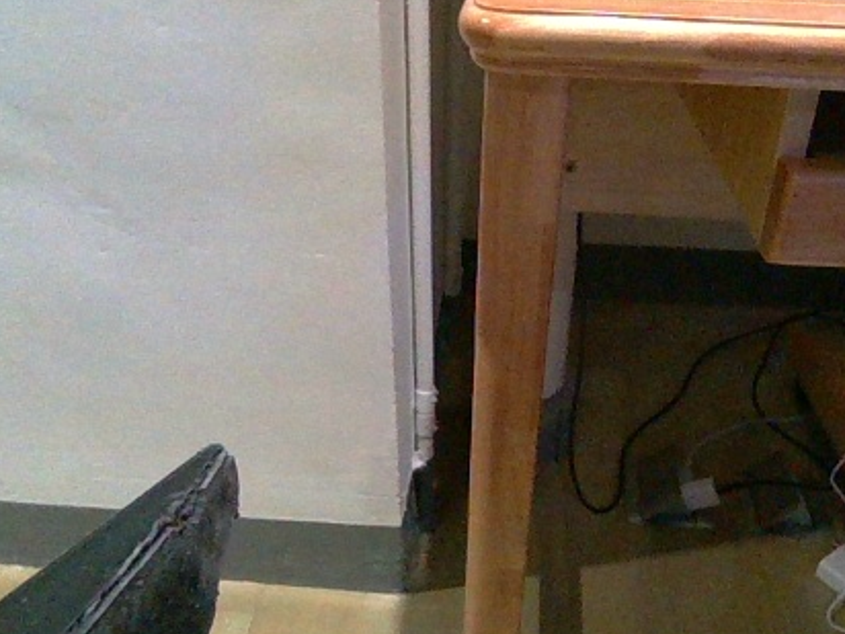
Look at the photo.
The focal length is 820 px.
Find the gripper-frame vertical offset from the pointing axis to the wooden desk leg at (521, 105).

down by 3.3 cm

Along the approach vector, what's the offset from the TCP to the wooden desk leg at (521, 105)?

28.0 cm

